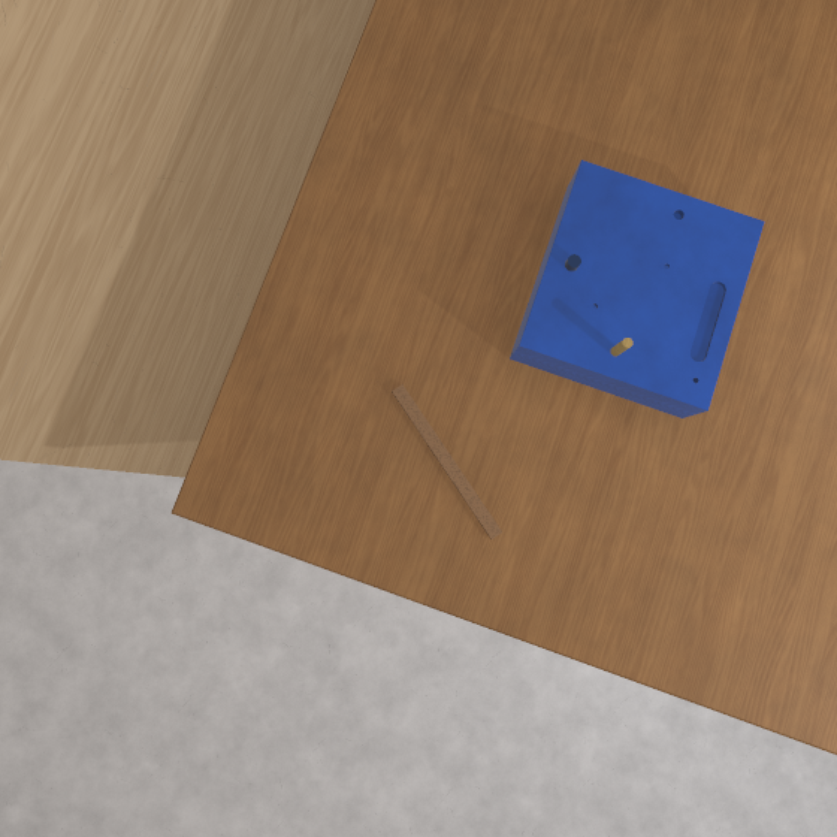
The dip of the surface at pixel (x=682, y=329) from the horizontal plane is 0°.
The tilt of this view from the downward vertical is 7°.
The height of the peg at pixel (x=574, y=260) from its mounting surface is 1 centimeter.
